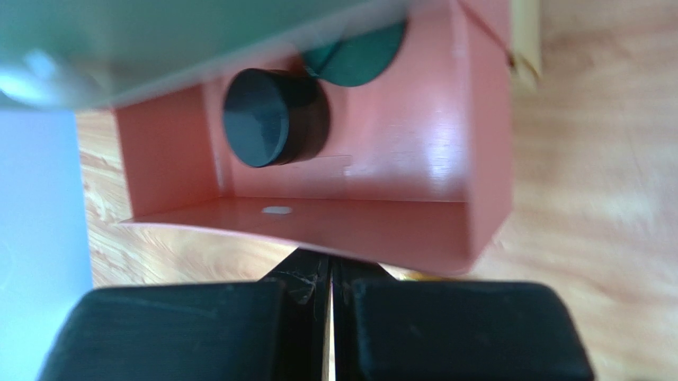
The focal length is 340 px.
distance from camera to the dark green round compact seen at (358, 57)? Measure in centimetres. Around 17.2 cm.
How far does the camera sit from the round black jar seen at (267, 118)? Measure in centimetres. Roughly 17.5 cm from the viewpoint.
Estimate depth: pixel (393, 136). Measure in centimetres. I'd estimate 17.5 cm.
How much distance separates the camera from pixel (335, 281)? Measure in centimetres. Approximately 8.3 cm.
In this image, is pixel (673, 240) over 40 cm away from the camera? no
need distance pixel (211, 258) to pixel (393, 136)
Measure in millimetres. About 295 mm, straight-line.
